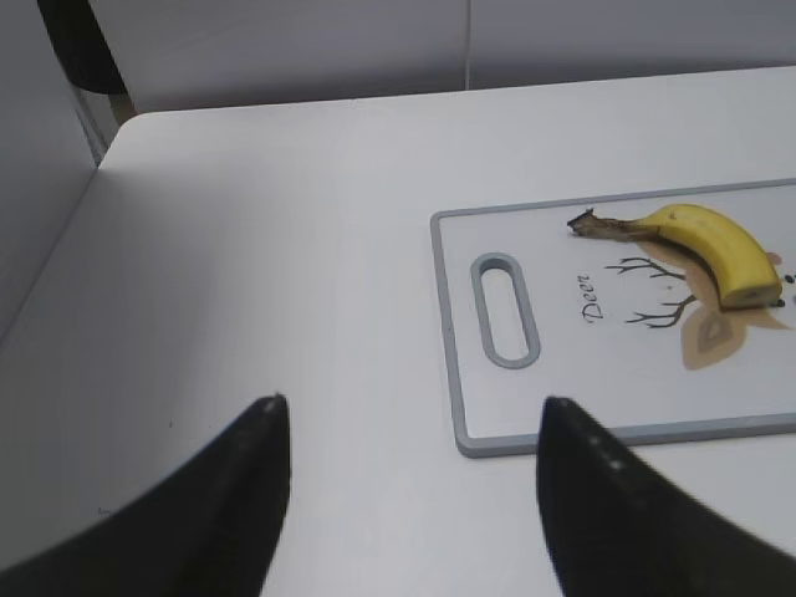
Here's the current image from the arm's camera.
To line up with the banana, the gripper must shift right.
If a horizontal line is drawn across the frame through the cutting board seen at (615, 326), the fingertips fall below it.
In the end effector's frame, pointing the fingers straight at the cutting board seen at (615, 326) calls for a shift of 150 millimeters right and 114 millimeters down.
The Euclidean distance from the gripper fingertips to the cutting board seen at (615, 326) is 355 millimeters.
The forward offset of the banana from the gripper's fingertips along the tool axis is 304 millimeters.
